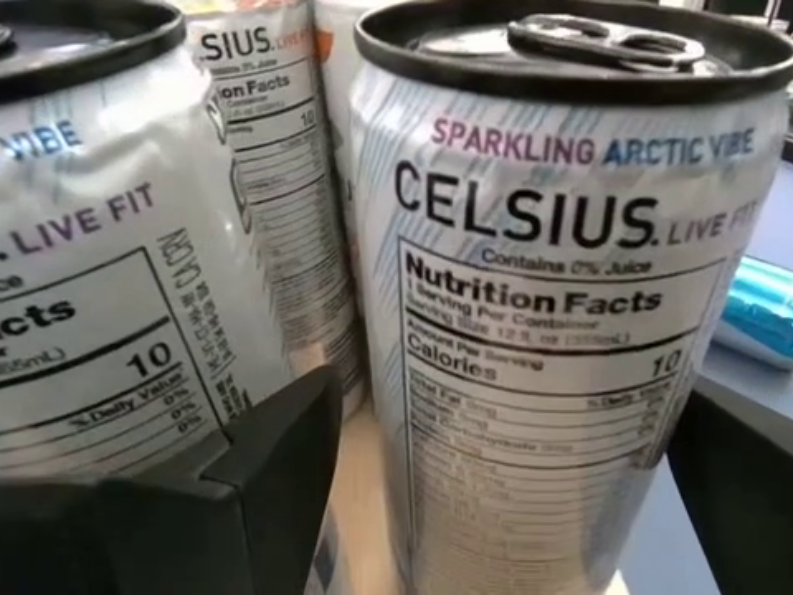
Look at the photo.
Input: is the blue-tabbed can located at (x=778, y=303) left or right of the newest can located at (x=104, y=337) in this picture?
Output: right
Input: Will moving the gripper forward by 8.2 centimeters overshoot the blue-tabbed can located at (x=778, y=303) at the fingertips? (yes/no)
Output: No
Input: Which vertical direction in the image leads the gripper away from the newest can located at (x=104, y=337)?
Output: down
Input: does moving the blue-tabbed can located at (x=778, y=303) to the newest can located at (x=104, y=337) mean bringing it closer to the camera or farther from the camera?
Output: closer
